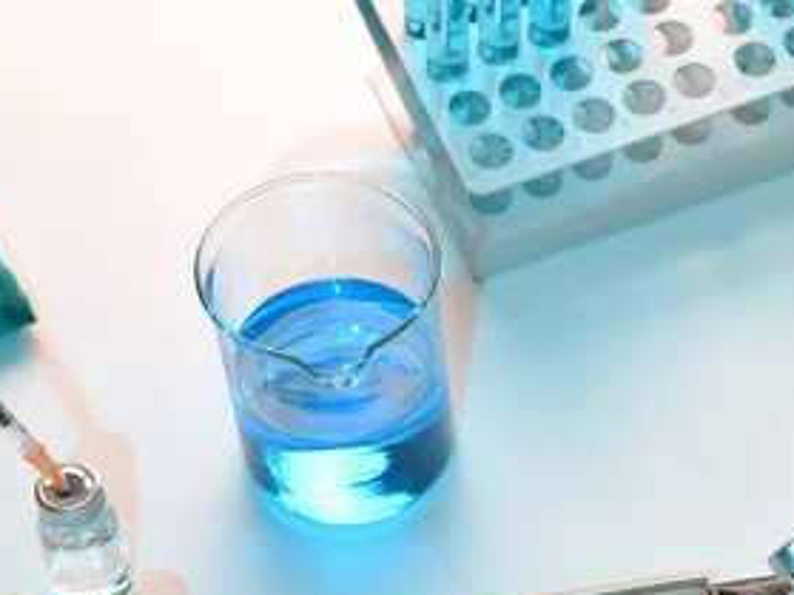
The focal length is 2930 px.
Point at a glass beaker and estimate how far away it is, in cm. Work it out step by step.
Location: (331, 343)
Edge pixels: (297, 175), (368, 519)
Apparent span = √((368 - 297)² + (519 - 175)²) = 351 px
Physical span ≈ 11.2 cm
Depth = focal length · physical span / apparent span = 2930 · 11.2 / 351 = 93.5 cm
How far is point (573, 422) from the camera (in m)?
0.963
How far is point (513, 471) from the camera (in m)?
0.953
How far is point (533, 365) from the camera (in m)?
0.974
